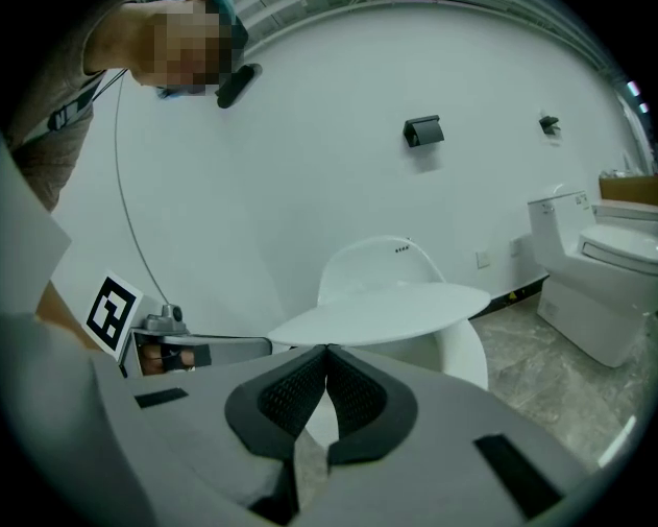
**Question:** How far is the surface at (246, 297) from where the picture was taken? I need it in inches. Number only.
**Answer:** 32.4

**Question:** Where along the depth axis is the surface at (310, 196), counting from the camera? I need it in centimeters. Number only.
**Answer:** 83.2

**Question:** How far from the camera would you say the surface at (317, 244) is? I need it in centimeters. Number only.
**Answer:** 87.8

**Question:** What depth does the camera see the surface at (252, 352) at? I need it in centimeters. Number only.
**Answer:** 14.0

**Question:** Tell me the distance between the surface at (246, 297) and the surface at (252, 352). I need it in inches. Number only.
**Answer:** 31.2

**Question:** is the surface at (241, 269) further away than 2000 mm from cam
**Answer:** No

